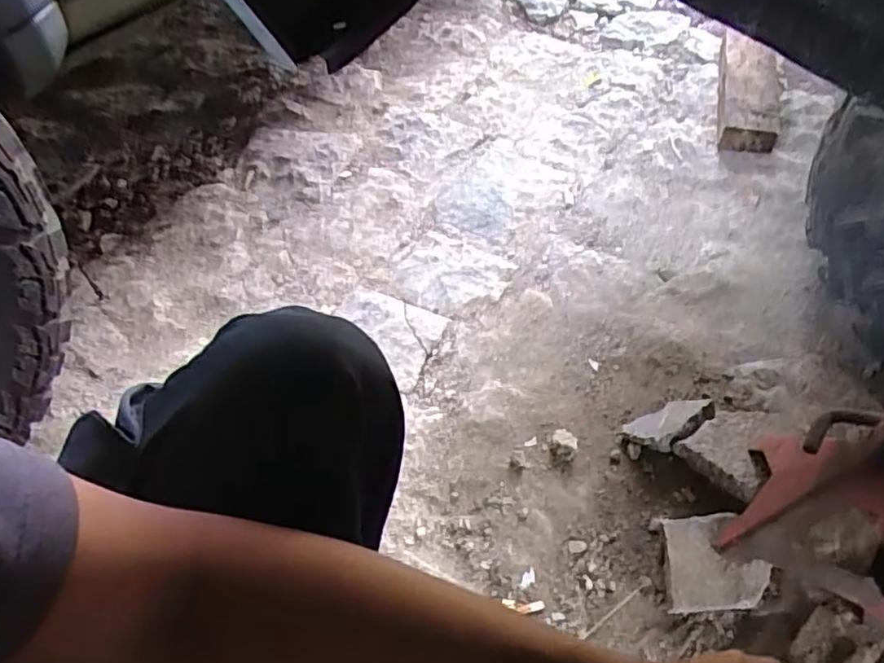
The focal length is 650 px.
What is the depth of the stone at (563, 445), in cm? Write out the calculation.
Edge pixels: (562, 428), (562, 466)
Physical size ≈ 4.8 cm
Size in pixels = 466 − 428 = 38 px
Distance from the camera = focal length × physical size ÷ size in pixels = 650 × 4.8 ÷ 38 = 82.1 cm
